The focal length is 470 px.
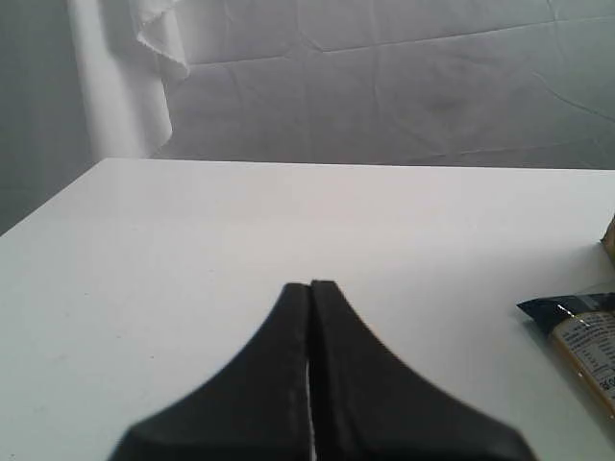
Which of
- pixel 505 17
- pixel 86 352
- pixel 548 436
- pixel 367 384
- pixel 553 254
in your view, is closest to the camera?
pixel 367 384

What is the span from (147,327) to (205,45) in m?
0.659

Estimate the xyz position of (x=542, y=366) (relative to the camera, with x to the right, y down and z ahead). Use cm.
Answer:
(17.0, 11.3, 34.4)

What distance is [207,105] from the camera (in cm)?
94.8

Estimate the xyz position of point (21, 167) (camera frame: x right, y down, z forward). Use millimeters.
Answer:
(-588, -86, 989)

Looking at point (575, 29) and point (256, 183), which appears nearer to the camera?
point (256, 183)

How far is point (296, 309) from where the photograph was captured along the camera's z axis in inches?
3.92

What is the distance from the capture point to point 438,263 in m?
0.459

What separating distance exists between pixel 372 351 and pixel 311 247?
0.404m

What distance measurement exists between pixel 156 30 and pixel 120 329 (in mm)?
623

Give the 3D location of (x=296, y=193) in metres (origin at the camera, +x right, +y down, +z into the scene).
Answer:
(-0.012, -0.020, 0.598)

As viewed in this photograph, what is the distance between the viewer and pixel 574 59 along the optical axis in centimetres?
89.0

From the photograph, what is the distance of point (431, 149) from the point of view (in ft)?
3.205

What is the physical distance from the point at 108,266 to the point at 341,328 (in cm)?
43.0

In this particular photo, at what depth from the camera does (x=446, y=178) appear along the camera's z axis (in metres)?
0.623

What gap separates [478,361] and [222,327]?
0.657 ft

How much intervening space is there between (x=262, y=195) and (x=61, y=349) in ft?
0.944

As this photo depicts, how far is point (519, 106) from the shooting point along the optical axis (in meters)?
0.931

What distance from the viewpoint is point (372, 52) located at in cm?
90.1

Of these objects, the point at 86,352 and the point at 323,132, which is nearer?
the point at 86,352

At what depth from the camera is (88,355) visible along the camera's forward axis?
0.371 meters

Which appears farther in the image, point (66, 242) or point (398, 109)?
point (398, 109)

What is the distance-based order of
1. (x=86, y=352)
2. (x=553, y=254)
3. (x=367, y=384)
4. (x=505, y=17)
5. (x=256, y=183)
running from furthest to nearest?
(x=505, y=17)
(x=256, y=183)
(x=553, y=254)
(x=86, y=352)
(x=367, y=384)
